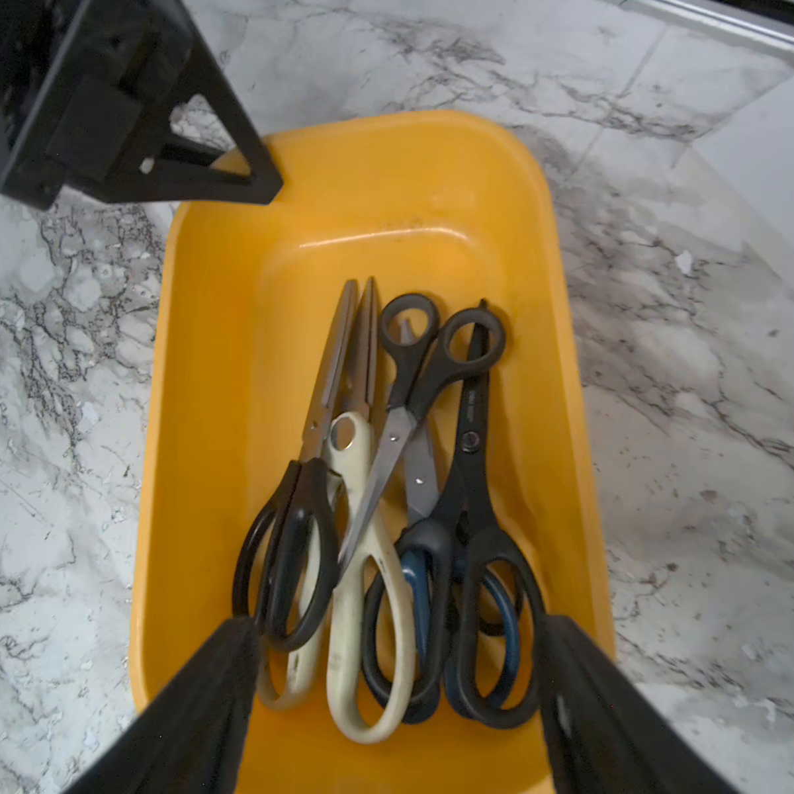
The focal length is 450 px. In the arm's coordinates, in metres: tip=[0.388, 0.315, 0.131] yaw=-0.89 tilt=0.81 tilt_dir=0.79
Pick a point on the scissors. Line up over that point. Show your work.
Scissors: at (351, 442)
Spot straight below the gripper: (410, 609)
Error right in the picture: about -0.027 m
Error up in the picture: about 0.064 m
Picture right, in the arm's axes = (cos(yaw), sin(yaw)) = (cos(-0.89), sin(-0.89)) = (0.629, -0.777)
Picture up, in the arm's axes = (-sin(yaw), cos(yaw)) = (0.777, 0.629)
Move = error right * picture right + error up * picture up = -0.027 * (0.629, -0.777) + 0.064 * (0.777, 0.629) = (0.033, 0.061) m
New position = tip + move = (0.388, 0.315) + (0.033, 0.061) = (0.421, 0.376) m
Length of the move = sqrt(0.033^2 + 0.061^2) = 0.069 m
Lined up already (within 0.02 m)? 0.069 >= 0.02, so no
